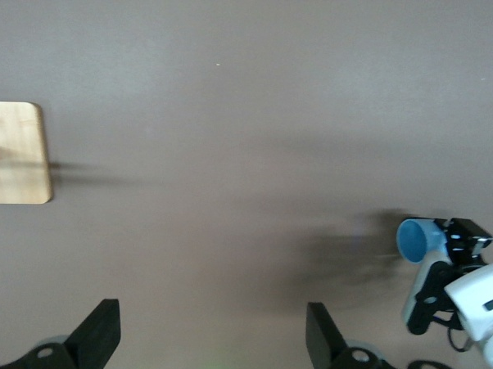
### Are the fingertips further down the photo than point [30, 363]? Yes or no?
No.

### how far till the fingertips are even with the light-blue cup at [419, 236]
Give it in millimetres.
Approx. 330 millimetres.

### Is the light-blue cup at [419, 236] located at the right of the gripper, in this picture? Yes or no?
Yes

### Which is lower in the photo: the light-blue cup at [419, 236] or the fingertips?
The fingertips.

